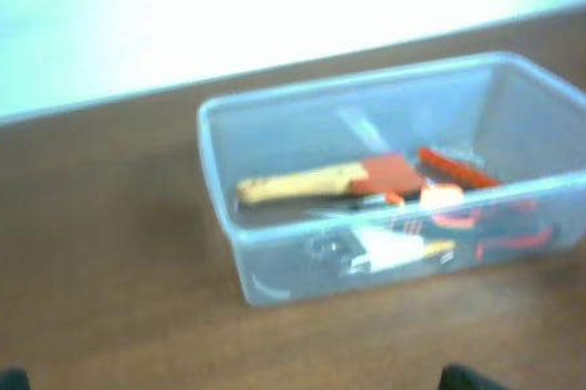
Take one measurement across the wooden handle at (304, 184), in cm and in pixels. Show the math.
True size ≈ 12.5 cm
Endpoints: (239, 194), (366, 175)
Size in pixels = √((366 − 239)² + (194 − 175)²) = 128 px
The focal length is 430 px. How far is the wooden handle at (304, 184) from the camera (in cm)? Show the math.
Distance from the camera = focal length × true size / size in pixels = 430 × 12.5 / 128 = 42.0 cm
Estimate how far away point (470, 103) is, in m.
0.440
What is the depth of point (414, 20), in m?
0.673
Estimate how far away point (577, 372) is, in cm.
29.6
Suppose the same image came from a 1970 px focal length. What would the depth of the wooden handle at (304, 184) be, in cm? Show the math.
Distance from the camera = focal length × true size / size in pixels = 1970 × 12.5 / 128 = 192.4 cm
